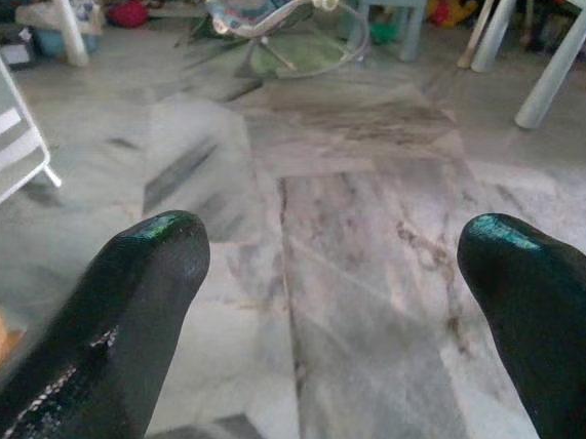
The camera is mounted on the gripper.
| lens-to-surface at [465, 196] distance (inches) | 48.4 |
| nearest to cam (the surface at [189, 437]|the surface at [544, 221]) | surface at [189, 437] |
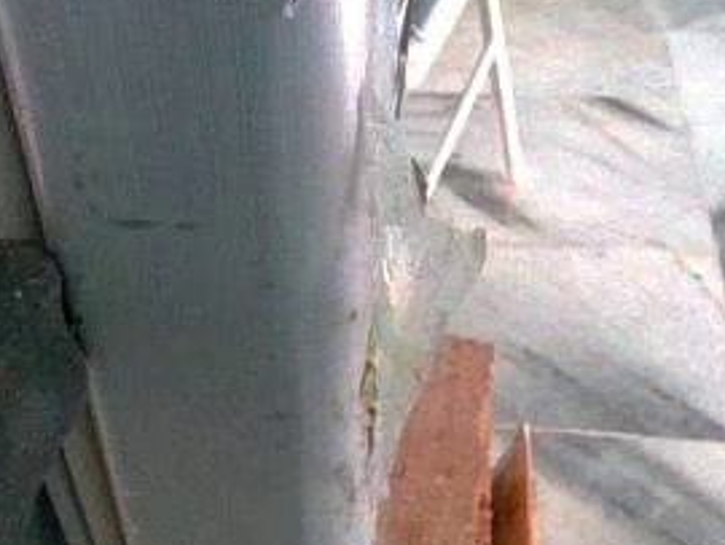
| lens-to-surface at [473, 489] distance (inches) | 30.8 |
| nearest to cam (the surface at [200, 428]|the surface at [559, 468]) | surface at [200, 428] |
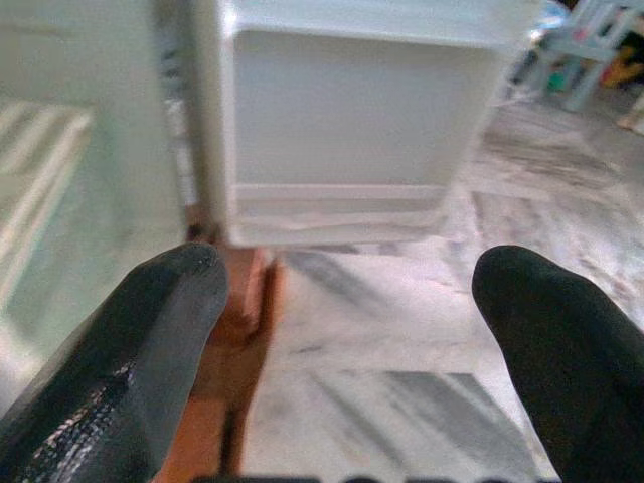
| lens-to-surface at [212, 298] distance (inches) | 3.7 |
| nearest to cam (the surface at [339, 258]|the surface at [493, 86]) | surface at [493, 86] |
